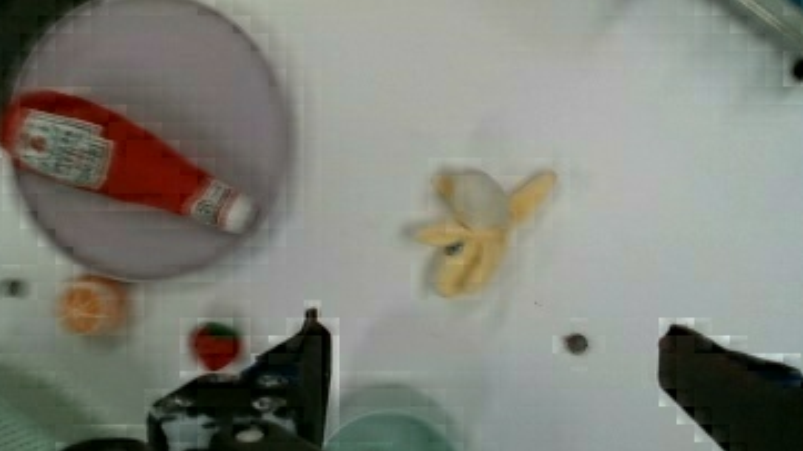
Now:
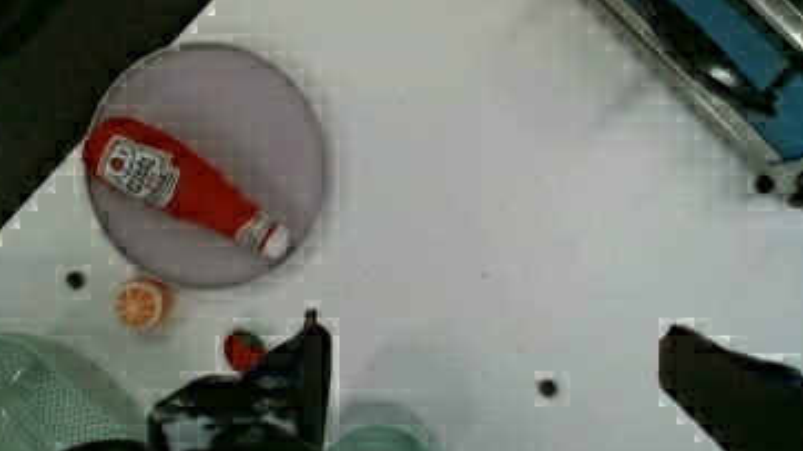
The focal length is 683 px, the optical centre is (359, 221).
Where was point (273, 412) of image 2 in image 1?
on the gripper
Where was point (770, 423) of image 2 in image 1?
on the gripper
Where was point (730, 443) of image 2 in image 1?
on the gripper
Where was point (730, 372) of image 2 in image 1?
on the gripper
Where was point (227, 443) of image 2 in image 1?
on the gripper
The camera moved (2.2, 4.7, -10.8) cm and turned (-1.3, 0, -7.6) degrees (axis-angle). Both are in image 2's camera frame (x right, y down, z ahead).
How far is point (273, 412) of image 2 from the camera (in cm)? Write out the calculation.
Match in image 1: it moves with the camera, so can't triangulate
Estimated depth ≈ 11.1 cm
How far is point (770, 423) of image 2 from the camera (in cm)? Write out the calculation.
Match in image 1: it moves with the camera, so can't triangulate
Estimated depth ≈ 12.6 cm
